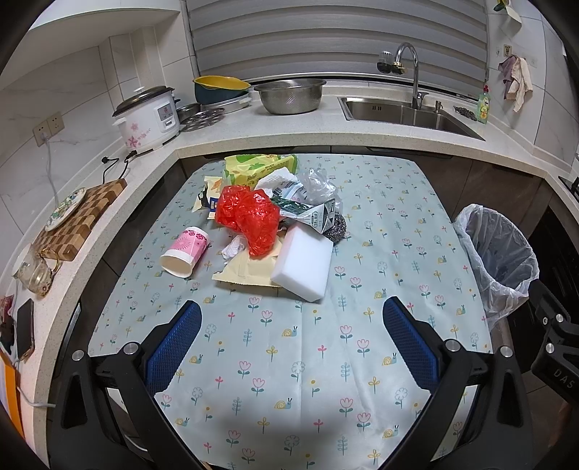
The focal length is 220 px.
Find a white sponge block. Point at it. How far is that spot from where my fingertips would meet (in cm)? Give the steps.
Where the fingertips would meet: at (289, 292), depth ≈ 13.1 cm
White sponge block: at (302, 265), depth ≈ 28.8 cm
Ahead = object depth - fingertip depth = 28.8 - 13.1 = 15.7 cm
Right of the fingertips ≈ 1.6 cm
Down from the fingertips ≈ 0.5 cm
Distance = √(ahead² + right² + down²) = √(15.7² + 1.6² + 0.5²) = 15.8 cm
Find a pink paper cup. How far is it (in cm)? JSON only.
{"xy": [180, 260], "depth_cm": 33.0}
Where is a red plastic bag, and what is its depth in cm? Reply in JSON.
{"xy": [246, 211], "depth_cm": 30.2}
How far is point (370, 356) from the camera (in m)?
0.236
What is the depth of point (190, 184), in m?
0.604
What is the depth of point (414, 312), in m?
0.266
